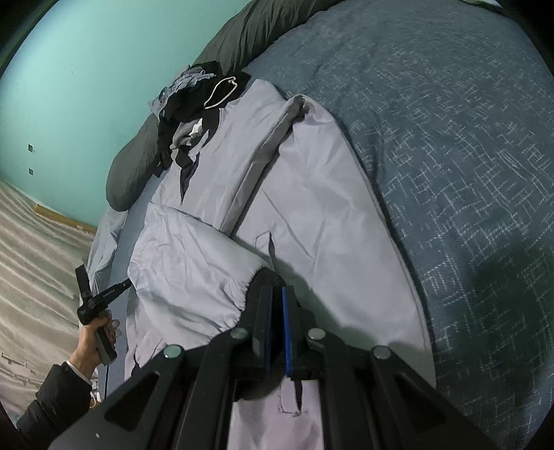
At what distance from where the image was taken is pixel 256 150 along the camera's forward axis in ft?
0.688

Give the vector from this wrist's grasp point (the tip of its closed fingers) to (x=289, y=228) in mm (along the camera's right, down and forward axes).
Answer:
(10, -42, 44)

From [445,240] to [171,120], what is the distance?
80.1cm

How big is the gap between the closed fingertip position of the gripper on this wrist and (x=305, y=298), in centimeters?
2.0

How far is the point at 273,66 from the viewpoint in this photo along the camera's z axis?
41.5 cm

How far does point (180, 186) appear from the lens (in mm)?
387

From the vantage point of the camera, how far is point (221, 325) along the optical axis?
16.3cm

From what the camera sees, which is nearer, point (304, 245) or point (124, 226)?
point (304, 245)

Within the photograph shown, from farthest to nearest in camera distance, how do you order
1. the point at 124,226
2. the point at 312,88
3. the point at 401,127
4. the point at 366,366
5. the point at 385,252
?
the point at 124,226 → the point at 312,88 → the point at 401,127 → the point at 385,252 → the point at 366,366

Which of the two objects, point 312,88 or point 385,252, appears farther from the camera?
point 312,88

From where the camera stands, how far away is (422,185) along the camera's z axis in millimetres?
114

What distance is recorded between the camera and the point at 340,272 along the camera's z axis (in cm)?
12.1

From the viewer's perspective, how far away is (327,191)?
0.487ft

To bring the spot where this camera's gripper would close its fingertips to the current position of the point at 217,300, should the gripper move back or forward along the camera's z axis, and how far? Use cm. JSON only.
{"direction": "forward", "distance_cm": 4.3}

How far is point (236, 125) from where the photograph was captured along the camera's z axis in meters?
0.293

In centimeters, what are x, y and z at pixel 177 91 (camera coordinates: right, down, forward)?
(-33.1, -48.3, 53.5)

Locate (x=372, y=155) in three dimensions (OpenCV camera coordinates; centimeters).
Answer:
(7.8, -6.5, 15.2)

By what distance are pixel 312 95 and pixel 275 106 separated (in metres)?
0.063

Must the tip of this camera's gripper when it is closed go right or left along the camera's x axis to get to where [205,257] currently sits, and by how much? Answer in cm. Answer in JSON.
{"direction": "left", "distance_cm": 7.0}

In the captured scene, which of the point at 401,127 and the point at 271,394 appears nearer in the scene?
the point at 271,394

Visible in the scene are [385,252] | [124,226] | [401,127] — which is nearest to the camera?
[385,252]

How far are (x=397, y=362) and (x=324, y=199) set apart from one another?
11.8cm

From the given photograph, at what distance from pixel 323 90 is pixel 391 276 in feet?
0.821

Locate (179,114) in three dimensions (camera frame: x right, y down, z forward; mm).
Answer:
(-317, -398, 563)

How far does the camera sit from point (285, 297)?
0.362ft

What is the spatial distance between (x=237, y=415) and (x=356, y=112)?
0.934ft

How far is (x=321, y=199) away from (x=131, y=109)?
4.337ft
